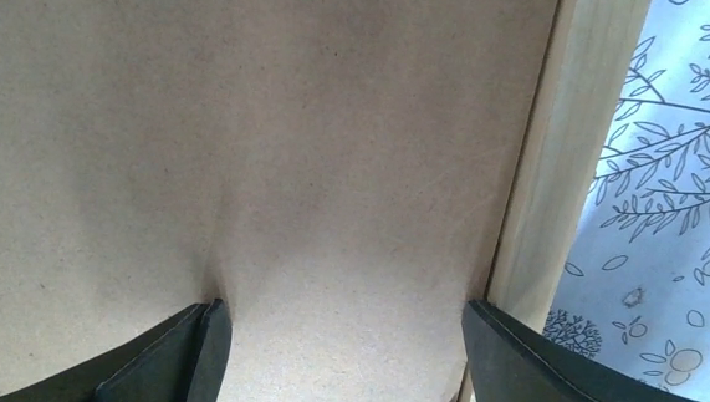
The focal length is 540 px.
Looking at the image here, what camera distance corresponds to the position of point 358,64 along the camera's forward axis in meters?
0.12

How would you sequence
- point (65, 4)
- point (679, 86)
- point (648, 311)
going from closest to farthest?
1. point (65, 4)
2. point (679, 86)
3. point (648, 311)

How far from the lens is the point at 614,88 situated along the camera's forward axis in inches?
4.87

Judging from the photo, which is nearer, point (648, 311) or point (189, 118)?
point (189, 118)

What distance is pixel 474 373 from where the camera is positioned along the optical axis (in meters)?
0.14

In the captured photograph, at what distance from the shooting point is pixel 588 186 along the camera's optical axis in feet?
0.44

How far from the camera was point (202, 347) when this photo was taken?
12.5 centimetres

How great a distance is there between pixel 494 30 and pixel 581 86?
0.078 feet

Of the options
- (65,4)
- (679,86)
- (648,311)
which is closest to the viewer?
(65,4)

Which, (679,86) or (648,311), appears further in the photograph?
(648,311)

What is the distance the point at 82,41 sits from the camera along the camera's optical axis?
11.5cm

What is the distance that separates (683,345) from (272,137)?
0.15 metres

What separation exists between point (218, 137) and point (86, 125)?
0.097 feet

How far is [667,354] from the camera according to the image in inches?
6.79

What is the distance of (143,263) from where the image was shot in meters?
0.14

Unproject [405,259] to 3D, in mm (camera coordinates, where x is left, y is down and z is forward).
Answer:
(-14, 16, 143)

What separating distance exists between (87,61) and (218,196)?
41mm

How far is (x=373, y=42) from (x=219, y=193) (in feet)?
0.17

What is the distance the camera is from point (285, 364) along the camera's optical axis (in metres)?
0.16

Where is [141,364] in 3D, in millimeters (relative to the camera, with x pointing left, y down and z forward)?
(38, 29, 92)

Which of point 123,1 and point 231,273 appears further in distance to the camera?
point 231,273

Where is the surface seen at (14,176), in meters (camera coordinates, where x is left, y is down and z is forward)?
(0.081, -0.006, 0.125)
